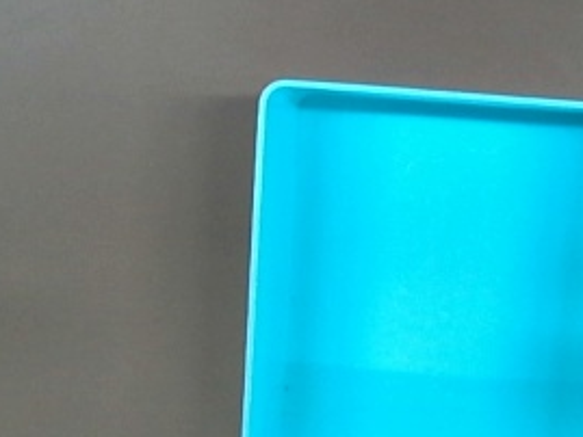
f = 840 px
camera depth of pixel [371, 332]	59.6 centimeters
depth to pixel [261, 143]	49.3 centimeters
depth reading for pixel [55, 128]	60.0 centimeters
pixel [523, 364] distance from pixel [261, 143]	25.1 centimeters
distance from pixel [371, 332] to pixel [55, 128]	26.3 centimeters
pixel [92, 256] distance to camera	61.3 centimeters
distance camera to pixel [523, 364]	58.5 centimeters
